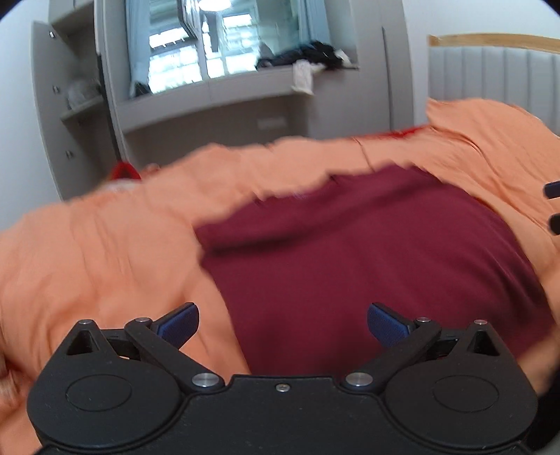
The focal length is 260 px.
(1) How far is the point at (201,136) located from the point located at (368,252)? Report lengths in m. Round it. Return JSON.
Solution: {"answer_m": 2.2}
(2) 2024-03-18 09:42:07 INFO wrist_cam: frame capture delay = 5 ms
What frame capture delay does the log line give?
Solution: 5 ms
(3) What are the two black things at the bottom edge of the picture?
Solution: The gripper's fingers
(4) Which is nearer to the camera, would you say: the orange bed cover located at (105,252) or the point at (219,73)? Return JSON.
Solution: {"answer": "orange bed cover located at (105,252)"}
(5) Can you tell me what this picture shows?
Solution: A dark red garment is spread out on an orange bed cover in a bedroom, with two black gripper fingers in the foreground and a window behind.
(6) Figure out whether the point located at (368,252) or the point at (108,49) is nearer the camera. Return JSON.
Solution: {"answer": "point located at (368,252)"}
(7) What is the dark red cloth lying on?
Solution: It is lying on a bed with an orange cover.
